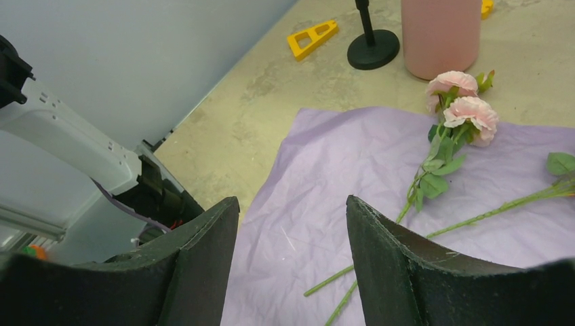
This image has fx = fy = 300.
Is it untrue that the green leaf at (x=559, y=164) is not right of the vase? yes
Pulling a string tight with the green leaf as the anchor and the vase as the far end, which way does it stretch in the image, right or left? left
If this image were a map with north pointing down, which of the vase or the green leaf would lie further north? the green leaf
